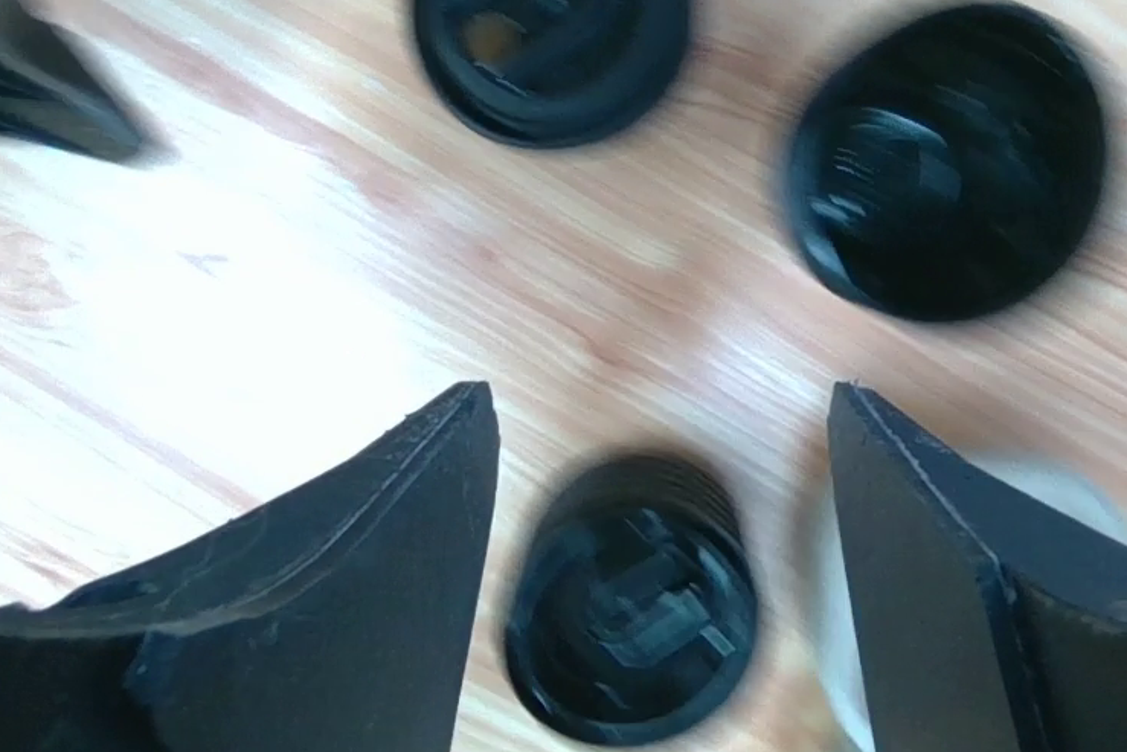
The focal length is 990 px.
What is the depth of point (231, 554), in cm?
8.3
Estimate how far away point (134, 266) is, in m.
0.391
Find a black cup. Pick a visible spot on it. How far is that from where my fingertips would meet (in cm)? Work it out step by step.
Where the fingertips would meet: at (662, 399), depth ≈ 14.9 cm
Black cup: at (946, 154), depth ≈ 27.5 cm
Ahead = object depth - fingertip depth = 27.5 - 14.9 = 12.6 cm
Right of the fingertips ≈ 7.9 cm
Down from the fingertips ≈ -5.4 cm
Distance = √(ahead² + right² + down²) = √(12.6² + 7.9² + (-5.4)²) = 15.8 cm
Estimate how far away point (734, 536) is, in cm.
33.7
